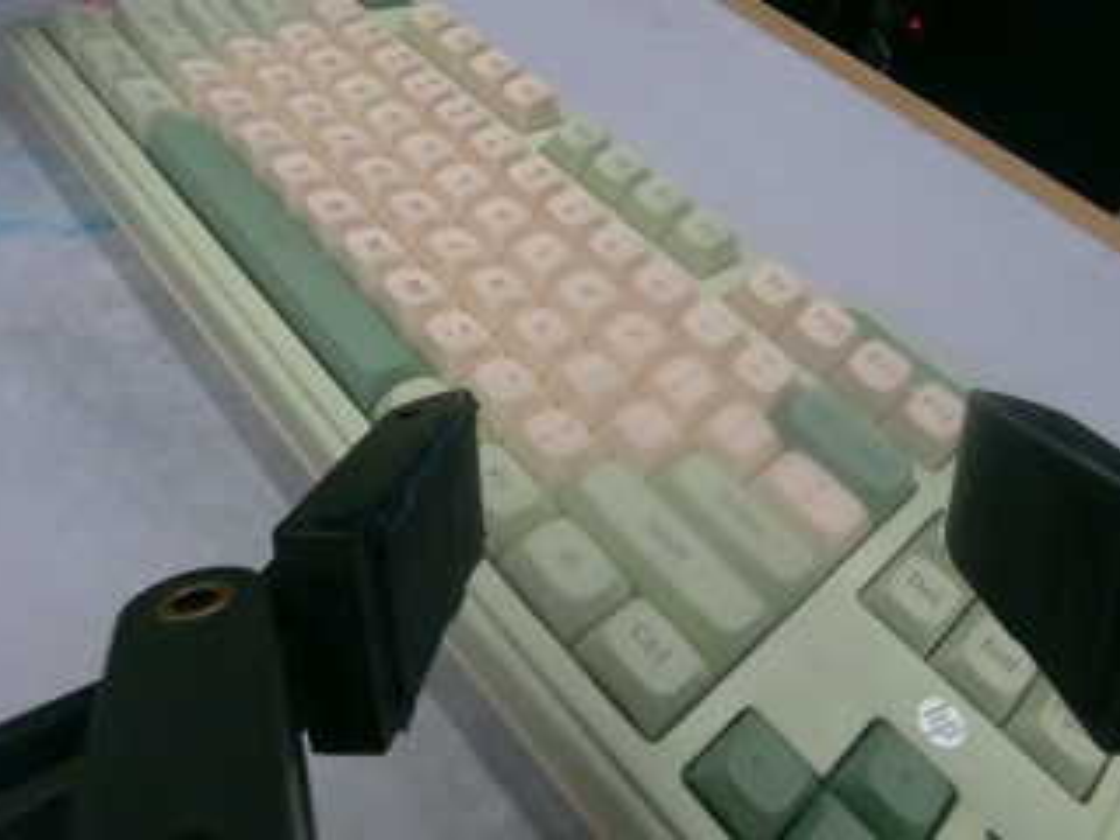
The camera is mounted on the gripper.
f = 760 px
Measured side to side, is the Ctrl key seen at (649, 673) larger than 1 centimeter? Yep
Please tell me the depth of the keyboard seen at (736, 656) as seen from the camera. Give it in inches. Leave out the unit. 5.9
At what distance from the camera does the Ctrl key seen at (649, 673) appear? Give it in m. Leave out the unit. 0.140
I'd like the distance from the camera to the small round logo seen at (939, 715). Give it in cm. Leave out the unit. 15.4
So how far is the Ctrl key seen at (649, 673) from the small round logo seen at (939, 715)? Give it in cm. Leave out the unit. 6.2
